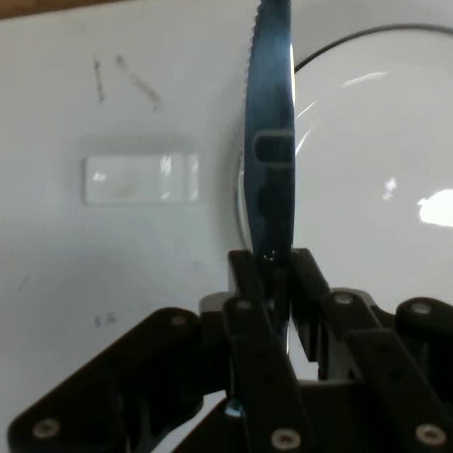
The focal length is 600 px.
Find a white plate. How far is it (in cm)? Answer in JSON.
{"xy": [394, 163], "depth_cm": 37.2}
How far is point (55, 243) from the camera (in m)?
0.40
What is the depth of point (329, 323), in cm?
13.8
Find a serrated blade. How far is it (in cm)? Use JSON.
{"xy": [271, 122], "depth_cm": 18.0}
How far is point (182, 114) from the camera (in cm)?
39.1
